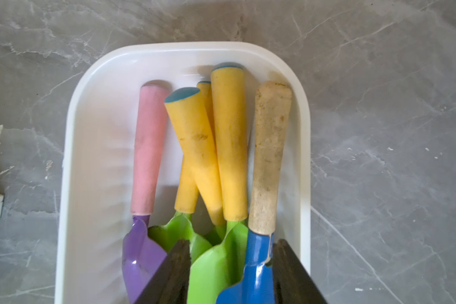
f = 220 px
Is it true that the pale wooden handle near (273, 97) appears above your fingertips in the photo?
Yes.
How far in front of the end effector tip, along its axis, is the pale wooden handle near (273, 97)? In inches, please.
Roughly 2.4 inches ahead of the tips.
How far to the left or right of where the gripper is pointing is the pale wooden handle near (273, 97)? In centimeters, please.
2.7 centimeters to the right or so.
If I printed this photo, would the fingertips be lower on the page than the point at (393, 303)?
No.
